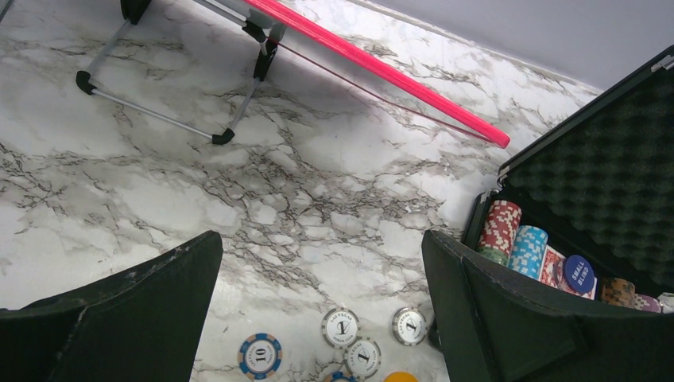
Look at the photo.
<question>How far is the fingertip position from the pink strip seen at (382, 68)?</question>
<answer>About 3.1in.</answer>
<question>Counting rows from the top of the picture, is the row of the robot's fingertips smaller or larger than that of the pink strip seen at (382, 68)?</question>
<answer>Larger.</answer>
